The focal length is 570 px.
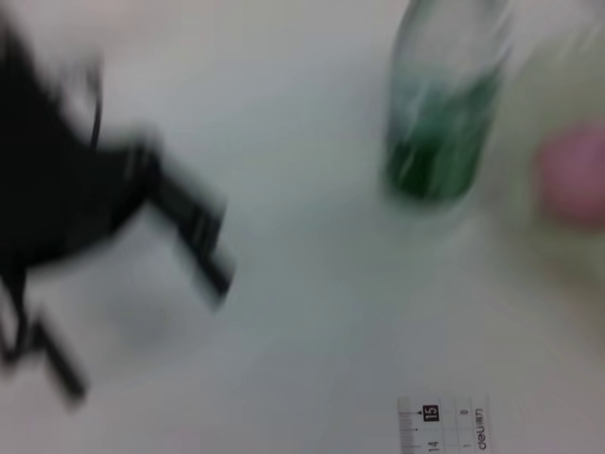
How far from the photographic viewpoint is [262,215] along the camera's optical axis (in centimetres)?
40.4

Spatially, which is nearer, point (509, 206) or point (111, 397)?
point (111, 397)

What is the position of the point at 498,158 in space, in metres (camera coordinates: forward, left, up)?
(0.419, -0.138, 0.051)

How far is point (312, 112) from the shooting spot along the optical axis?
463mm

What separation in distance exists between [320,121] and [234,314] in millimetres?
179

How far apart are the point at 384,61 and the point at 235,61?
130 mm

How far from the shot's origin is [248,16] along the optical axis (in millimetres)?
546

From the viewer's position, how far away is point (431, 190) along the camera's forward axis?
1.083 feet

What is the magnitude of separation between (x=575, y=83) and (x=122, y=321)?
339 millimetres

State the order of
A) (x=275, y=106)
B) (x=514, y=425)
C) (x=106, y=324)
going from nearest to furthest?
(x=514, y=425) < (x=106, y=324) < (x=275, y=106)

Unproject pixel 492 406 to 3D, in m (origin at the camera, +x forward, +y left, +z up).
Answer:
(0.312, -0.099, -0.096)

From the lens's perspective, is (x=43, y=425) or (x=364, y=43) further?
(x=364, y=43)

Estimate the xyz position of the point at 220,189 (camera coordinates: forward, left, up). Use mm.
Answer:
(420, 65, 28)

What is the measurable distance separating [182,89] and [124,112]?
0.05m

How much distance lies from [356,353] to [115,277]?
16.8 centimetres

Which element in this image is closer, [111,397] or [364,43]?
[111,397]

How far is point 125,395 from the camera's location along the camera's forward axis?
1.087 feet

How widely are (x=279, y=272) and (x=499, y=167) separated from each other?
0.17m

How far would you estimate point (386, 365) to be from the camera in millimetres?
330

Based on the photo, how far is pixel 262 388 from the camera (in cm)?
32.7

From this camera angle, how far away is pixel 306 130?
45.1 centimetres

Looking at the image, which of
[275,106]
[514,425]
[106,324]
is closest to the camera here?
[514,425]

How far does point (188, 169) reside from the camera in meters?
0.43
